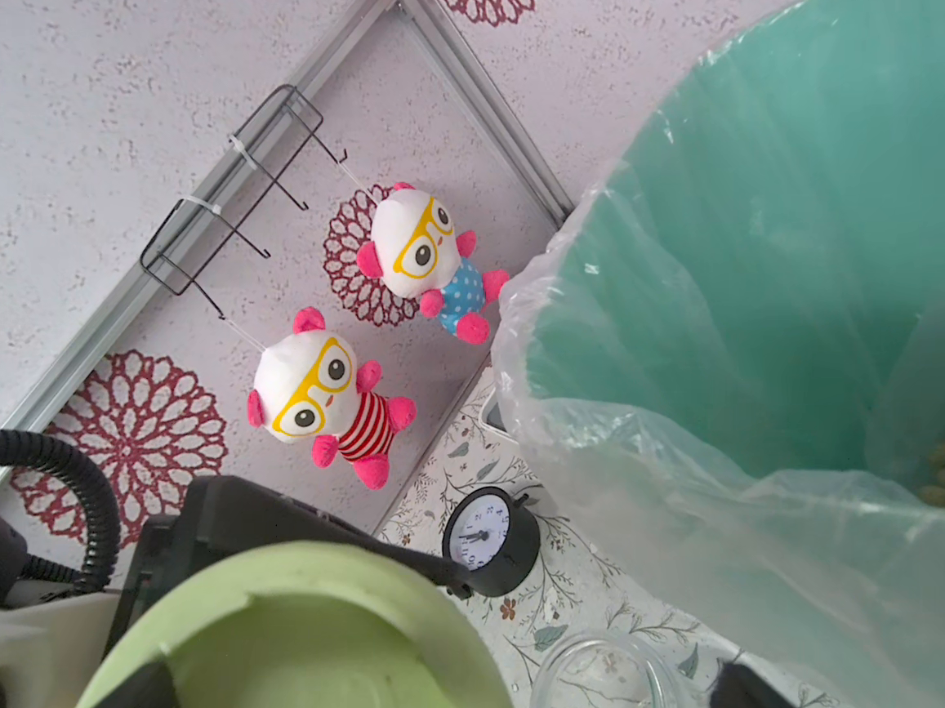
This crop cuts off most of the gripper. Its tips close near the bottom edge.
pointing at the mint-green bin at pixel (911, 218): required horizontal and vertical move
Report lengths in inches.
8.5 to the right; 1.5 up
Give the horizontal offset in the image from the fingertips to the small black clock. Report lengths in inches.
1.6 to the right
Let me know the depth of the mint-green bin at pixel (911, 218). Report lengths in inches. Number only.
10.1
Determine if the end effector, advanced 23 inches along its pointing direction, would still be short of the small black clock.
No.
